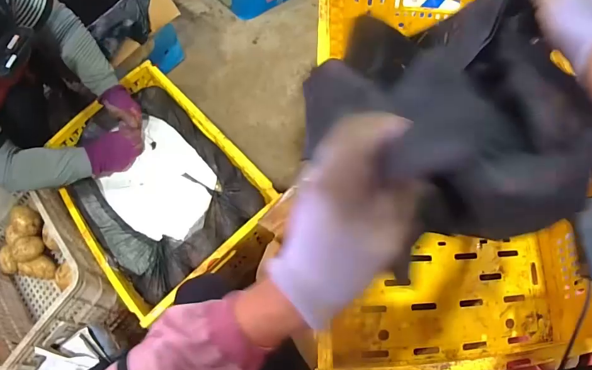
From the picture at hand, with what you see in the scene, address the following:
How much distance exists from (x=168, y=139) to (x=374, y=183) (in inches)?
29.21

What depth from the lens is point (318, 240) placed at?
0.777 feet

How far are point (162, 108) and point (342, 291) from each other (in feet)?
2.760

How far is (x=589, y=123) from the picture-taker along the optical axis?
21.6 cm

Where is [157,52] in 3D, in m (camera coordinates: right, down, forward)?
(-0.460, -0.424, 1.152)

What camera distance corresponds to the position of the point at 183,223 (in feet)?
2.606

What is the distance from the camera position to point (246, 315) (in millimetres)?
250

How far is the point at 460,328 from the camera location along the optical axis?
51.8cm

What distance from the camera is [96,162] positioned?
0.800 meters

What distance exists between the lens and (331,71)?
0.445 metres

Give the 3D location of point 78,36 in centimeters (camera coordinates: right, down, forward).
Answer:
(-52.3, -34.0, 76.0)

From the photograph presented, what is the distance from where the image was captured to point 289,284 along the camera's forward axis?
0.242 metres

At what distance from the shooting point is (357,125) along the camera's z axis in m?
0.237

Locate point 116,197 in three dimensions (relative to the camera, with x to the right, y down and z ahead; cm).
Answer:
(-43.9, 3.2, 87.1)
